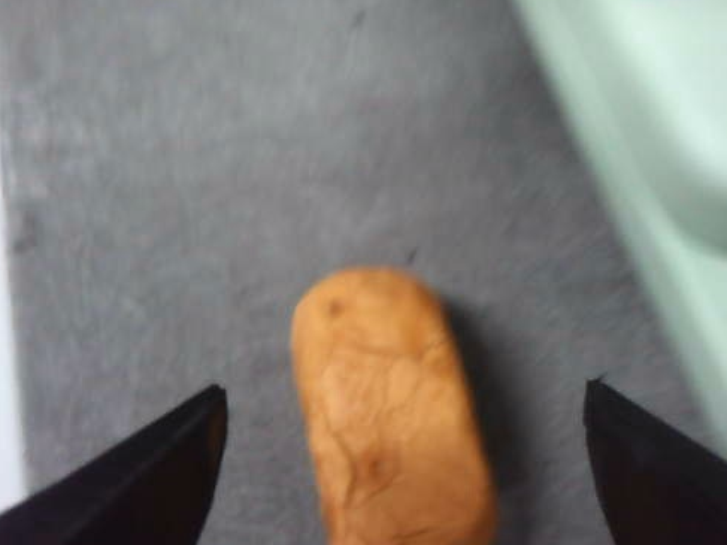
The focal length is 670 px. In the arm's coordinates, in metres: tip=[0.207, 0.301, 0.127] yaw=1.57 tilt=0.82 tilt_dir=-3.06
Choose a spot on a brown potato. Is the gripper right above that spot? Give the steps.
Brown potato: pixel (408, 496)
Spot straight below the gripper: (422, 447)
Offset right in the image ≈ -0.004 m
Offset up in the image ≈ -0.011 m
Image right, in the arm's axes = (cos(yaw), sin(yaw)) = (cos(1.57), sin(1.57)) = (0.001, 1.000)
Image up, in the arm's axes = (-sin(yaw), cos(yaw)) = (-1.000, 0.001)
Move = offset right · image right + offset up · image up = -0.004 · (0.001, 1.000) + (-0.011) · (-1.000, 0.001) = (0.011, -0.004) m
Goal = tip + move = (0.207, 0.301) + (0.011, -0.004) = (0.218, 0.297) m
Length of the move = √(0.011² + (-0.004)²) = 0.012 m
Lined up (within 0.02 m)? 0.012 < 0.02, so yes
